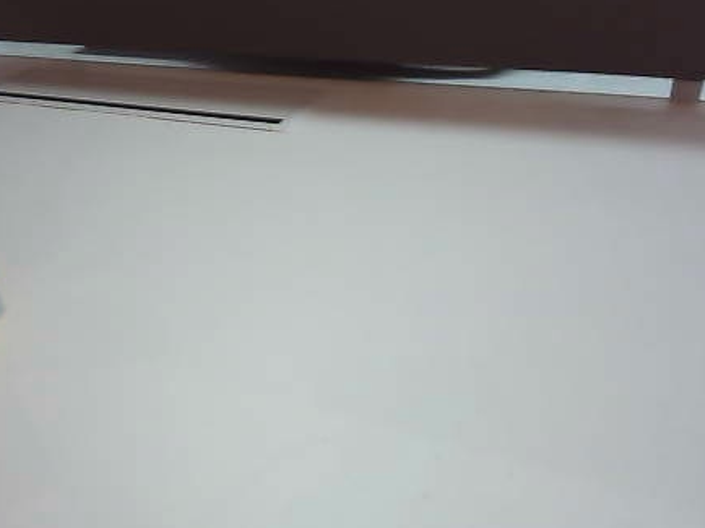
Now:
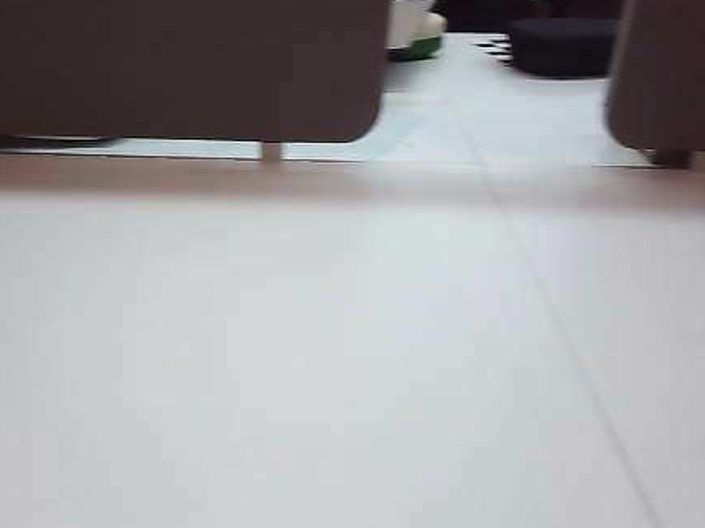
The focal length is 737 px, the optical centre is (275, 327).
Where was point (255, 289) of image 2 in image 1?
[679, 244]
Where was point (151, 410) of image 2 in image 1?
[570, 356]
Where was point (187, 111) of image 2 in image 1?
[596, 41]
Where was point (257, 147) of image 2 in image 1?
[669, 84]
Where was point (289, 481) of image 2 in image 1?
out of view
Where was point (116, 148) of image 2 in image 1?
[509, 80]
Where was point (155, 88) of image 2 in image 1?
[564, 16]
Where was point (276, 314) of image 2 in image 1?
out of view
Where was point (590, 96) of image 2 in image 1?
out of view
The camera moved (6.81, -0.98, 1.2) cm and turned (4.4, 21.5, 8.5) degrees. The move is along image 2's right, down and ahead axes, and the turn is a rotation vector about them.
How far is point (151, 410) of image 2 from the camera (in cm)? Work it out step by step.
In image 1: (570, 356)
Lens distortion: small
Corrected for the turn = (570, 356) rotated by (-4.4, -21.5, -8.5) degrees = (285, 388)
Shift in x = 285 - 151 = 134 px
Pixels from centre = 285 - 275 = 10 px
Depth = (focal length * move right - pixels from centre * move ahead) / shift = (737 * 6.81 - 10 * 1.2) / 134 = (5018.97 - 12) / 134 = 5006.97 / 134 = 37.4 cm
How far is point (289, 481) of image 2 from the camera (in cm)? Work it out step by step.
In image 1: out of view, so can't triangulate
Depth by eye: about 33.3 cm
